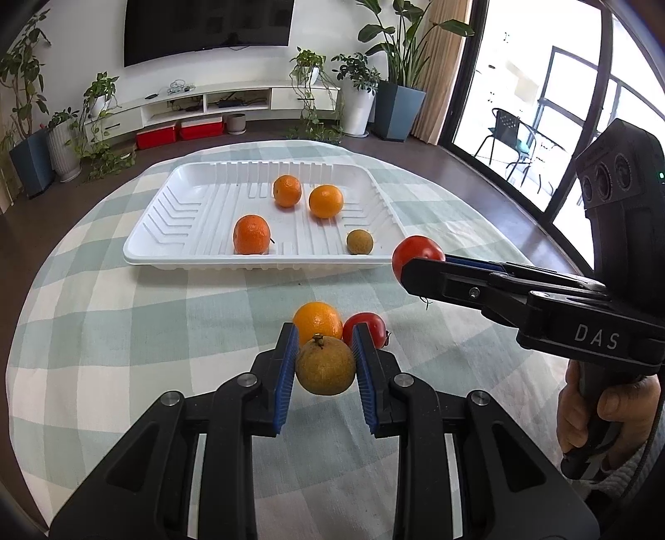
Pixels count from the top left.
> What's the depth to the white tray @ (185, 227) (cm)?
around 25.6 cm
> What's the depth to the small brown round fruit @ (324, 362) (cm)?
around 9.8 cm
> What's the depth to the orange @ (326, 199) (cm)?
around 27.4 cm
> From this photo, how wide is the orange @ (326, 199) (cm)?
around 3.8 cm
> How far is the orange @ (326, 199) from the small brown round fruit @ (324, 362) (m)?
around 0.209 m
